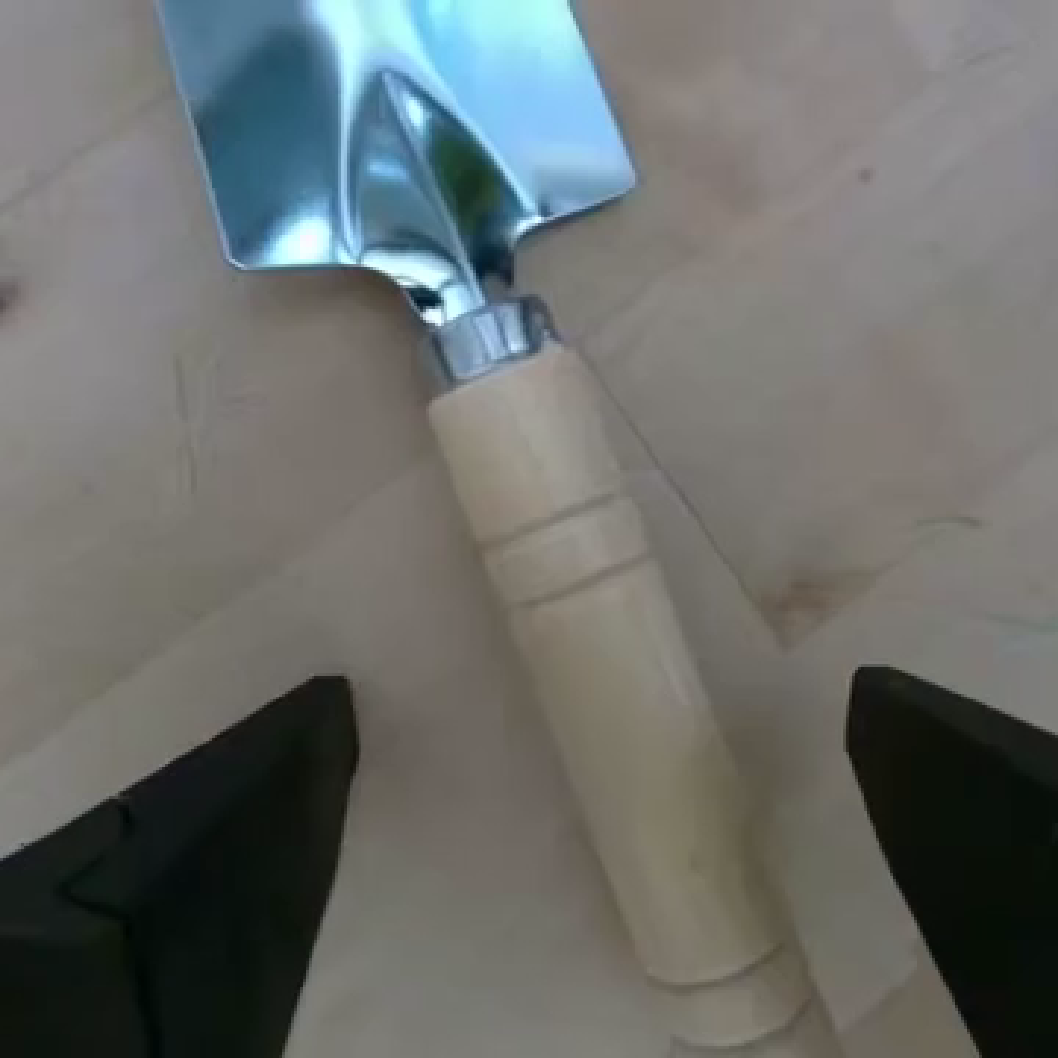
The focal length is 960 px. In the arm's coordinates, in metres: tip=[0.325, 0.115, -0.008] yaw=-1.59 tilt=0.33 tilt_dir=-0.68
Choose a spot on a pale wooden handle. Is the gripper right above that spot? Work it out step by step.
Pale wooden handle: pixel (598, 692)
Going straight down, the gripper lands at: (589, 705)
Error right in the image: about -0.003 m
Error up in the image: about 0.005 m
Image right, in the arm's axes = (cos(yaw), sin(yaw)) = (cos(-1.59), sin(-1.59)) = (-0.019, -1.000)
Image up, in the arm's axes = (-sin(yaw), cos(yaw)) = (1.000, -0.019)
Move = error right * image right + error up * image up = -0.003 * (-0.019, -1.000) + 0.005 * (1.000, -0.019) = (0.005, 0.003) m
Goal = tip + move = (0.325, 0.115) + (0.005, 0.003) = (0.330, 0.118) m
Length of the move = sqrt(0.005^2 + 0.003^2) = 0.006 m
Lined up (within 0.02 m)? 0.006 < 0.02, so yes
